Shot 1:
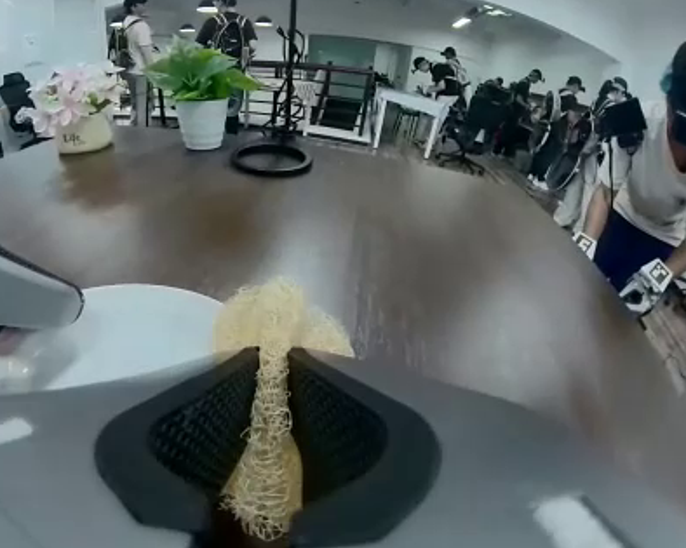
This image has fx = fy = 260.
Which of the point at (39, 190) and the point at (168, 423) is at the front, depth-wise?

point at (168, 423)

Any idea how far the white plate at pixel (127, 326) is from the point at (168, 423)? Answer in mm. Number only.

121

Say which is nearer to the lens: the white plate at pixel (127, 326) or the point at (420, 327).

white plate at pixel (127, 326)

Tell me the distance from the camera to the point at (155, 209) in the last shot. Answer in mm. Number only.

238

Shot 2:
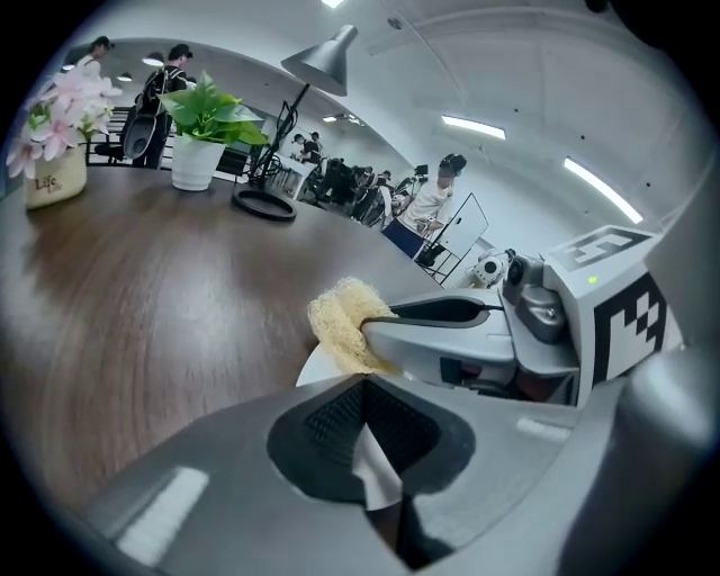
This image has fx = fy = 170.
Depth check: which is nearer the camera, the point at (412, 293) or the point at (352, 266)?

point at (352, 266)

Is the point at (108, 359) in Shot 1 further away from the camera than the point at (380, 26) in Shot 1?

no

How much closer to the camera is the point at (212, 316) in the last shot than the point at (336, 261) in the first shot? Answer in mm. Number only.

138

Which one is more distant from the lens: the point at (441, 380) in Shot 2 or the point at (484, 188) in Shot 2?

point at (484, 188) in Shot 2

